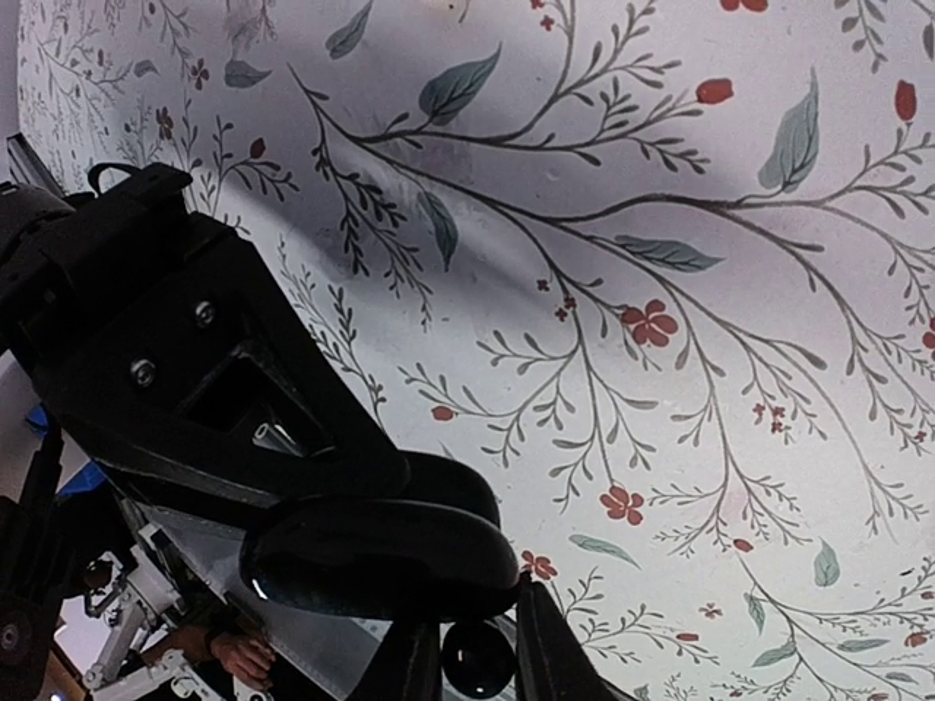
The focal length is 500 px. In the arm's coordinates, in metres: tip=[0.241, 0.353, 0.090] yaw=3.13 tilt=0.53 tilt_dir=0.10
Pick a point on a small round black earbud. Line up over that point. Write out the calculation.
Small round black earbud: pixel (478, 652)
Where the gripper would land: (601, 401)
Offset right in the image: about 0.010 m (measured in the arm's xy plane; from this camera angle, the point appears left of the landing spot)
Offset up in the image: about 0.015 m (measured in the arm's xy plane; from this camera angle, the point appears below the landing spot)
Image right, in the arm's axes = (cos(yaw), sin(yaw)) = (cos(3.13), sin(3.13)) = (-1.000, 0.012)
Image up, in the arm's axes = (-sin(yaw), cos(yaw)) = (-0.012, -1.000)
Move = offset right * image right + offset up * image up = 0.010 * (-1.000, 0.012) + 0.015 * (-0.012, -1.000) = (-0.010, -0.015) m
New position = tip + move = (0.241, 0.353) + (-0.010, -0.015) = (0.231, 0.338) m
Distance to move = sqrt((-0.010)^2 + (-0.015)^2) = 0.018 m
Lined up before the move (within 0.02 m)? 0.018 < 0.02, so yes
